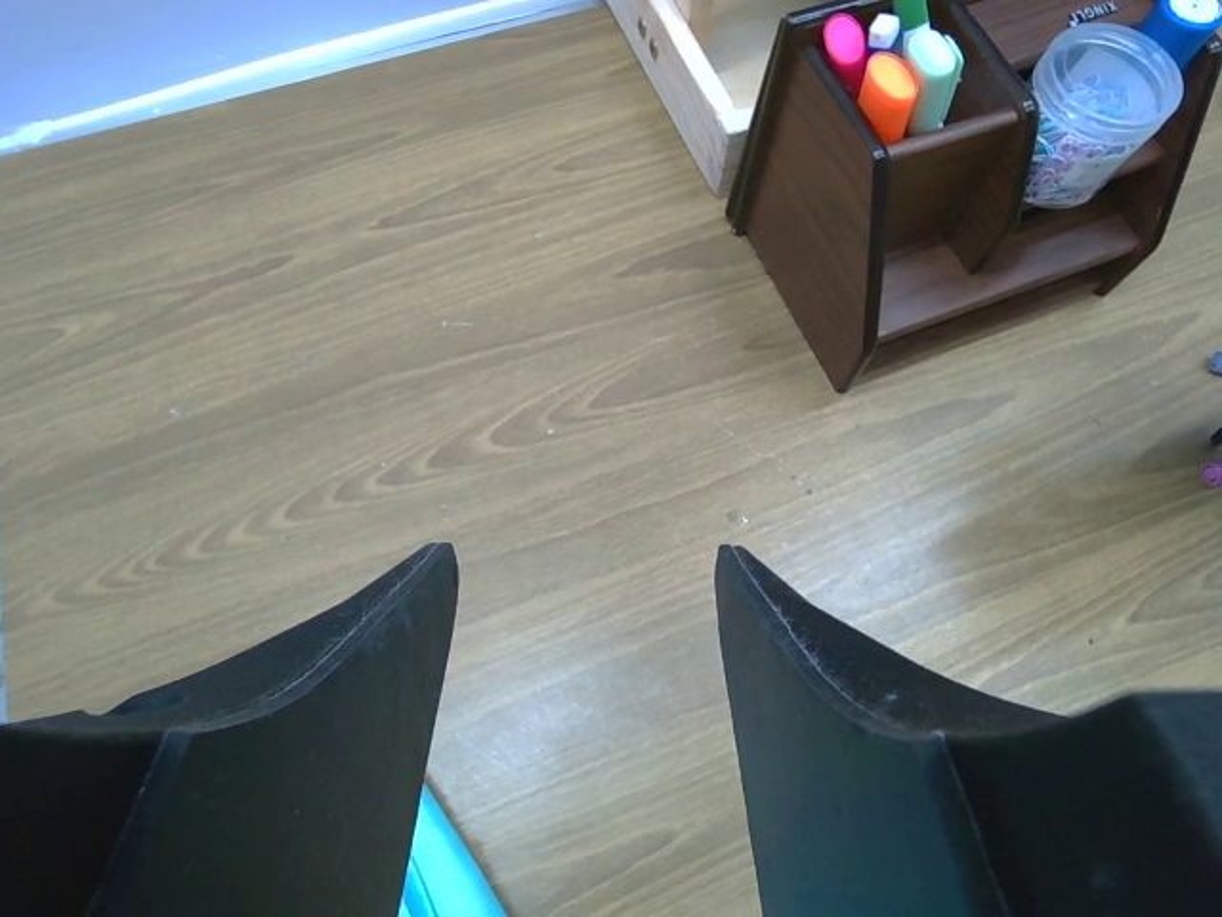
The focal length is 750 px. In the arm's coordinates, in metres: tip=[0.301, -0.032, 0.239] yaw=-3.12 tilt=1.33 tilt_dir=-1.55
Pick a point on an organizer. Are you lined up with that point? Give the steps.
Organizer: at (881, 239)
Going straight down, the gripper lands at: (604, 717)
Gap right in the image ≈ 0.127 m
Gap up in the image ≈ 0.190 m
Image right, in the arm's axes = (cos(yaw), sin(yaw)) = (cos(-3.12), sin(-3.12)) = (-1.000, -0.022)
Image up, in the arm's axes = (-sin(yaw), cos(yaw)) = (0.022, -1.000)
Move = gap right × image right + gap up × image up = 0.127 × (-1.000, -0.022) + 0.190 × (0.022, -1.000) = (-0.123, -0.193) m
Target = tip + move = (0.301, -0.032) + (-0.123, -0.193) = (0.178, -0.225) m
Distance to move = √((-0.123)² + (-0.193)²) = 0.229 m
Lined up (within 0.02 m)? 0.229 ≥ 0.02, so no
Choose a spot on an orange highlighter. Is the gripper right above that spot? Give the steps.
Orange highlighter: at (888, 86)
Going straight down, the gripper lands at: (604, 717)
Gap right in the image ≈ 0.119 m
Gap up in the image ≈ 0.223 m
Image right, in the arm's axes = (cos(yaw), sin(yaw)) = (cos(-3.12), sin(-3.12)) = (-1.000, -0.022)
Image up, in the arm's axes = (-sin(yaw), cos(yaw)) = (0.022, -1.000)
Move = gap right × image right + gap up × image up = 0.119 × (-1.000, -0.022) + 0.223 × (0.022, -1.000) = (-0.114, -0.226) m
Target = tip + move = (0.301, -0.032) + (-0.114, -0.226) = (0.187, -0.258) m
Distance to move = √((-0.114)² + (-0.226)²) = 0.253 m
Lined up (within 0.02 m)? 0.253 ≥ 0.02, so no
